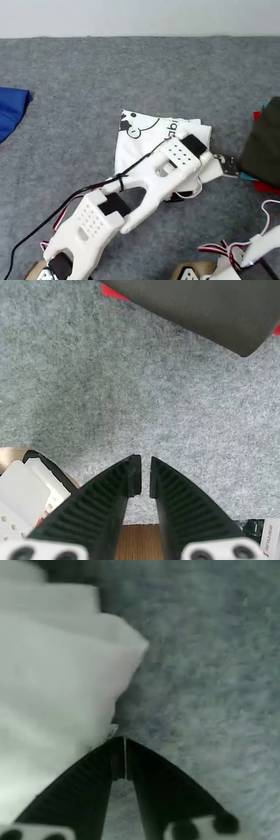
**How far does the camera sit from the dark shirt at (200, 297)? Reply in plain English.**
13.6 centimeters.

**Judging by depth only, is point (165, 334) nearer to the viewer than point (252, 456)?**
Yes.

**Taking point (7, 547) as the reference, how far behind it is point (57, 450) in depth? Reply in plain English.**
17.0 centimeters, approximately.

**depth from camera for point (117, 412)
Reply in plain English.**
Estimated at 22.9 centimeters.

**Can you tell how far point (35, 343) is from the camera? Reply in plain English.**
I'd estimate 20.7 centimeters.

